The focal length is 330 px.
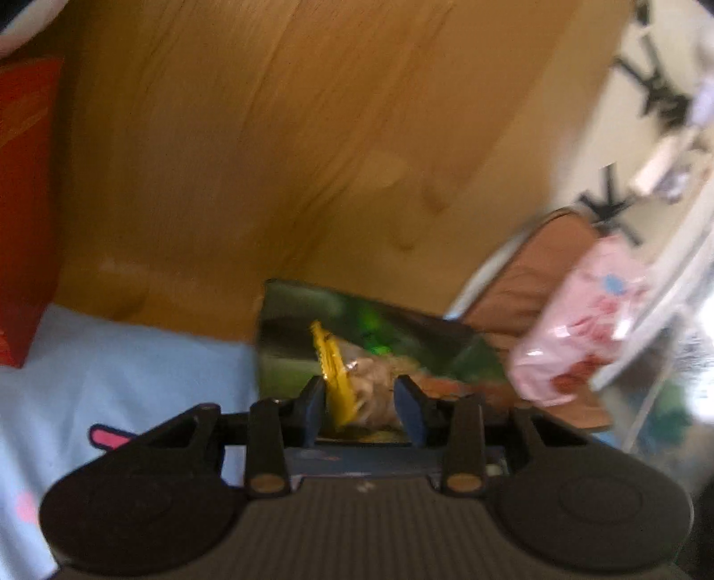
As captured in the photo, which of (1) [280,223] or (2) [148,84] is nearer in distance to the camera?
(2) [148,84]

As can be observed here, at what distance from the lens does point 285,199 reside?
9.18 inches

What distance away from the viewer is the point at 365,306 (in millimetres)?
249

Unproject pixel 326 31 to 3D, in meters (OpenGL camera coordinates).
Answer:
(-0.023, 0.168, -0.151)

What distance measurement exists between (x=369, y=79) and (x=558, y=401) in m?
0.433

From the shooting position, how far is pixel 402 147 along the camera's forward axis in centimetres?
21.9

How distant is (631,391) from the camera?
500mm

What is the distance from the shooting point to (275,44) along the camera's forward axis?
5.93 inches

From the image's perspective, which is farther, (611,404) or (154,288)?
(611,404)

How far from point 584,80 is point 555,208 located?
0.151 meters

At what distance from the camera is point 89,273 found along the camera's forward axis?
0.210m

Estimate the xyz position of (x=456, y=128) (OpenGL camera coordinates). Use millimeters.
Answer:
(67, 130, -212)

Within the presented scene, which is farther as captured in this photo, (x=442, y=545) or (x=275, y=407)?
(x=275, y=407)

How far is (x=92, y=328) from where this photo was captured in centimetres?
19.4

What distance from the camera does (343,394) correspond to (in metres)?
0.147

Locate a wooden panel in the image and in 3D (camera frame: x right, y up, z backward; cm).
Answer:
[268, 156], at (-6.6, 10.2, -20.5)

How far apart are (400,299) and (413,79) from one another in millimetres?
221

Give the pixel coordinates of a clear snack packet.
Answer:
(357, 388)

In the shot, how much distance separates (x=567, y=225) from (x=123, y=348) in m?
0.438
